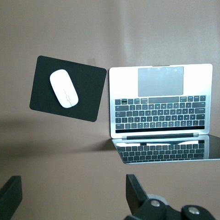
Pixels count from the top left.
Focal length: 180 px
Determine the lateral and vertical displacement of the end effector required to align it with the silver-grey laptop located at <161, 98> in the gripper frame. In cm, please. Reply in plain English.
Shift it 23.3 cm to the right and 7.0 cm up.

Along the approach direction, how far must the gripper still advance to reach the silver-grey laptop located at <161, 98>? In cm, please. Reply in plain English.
Looks like 36.8 cm.

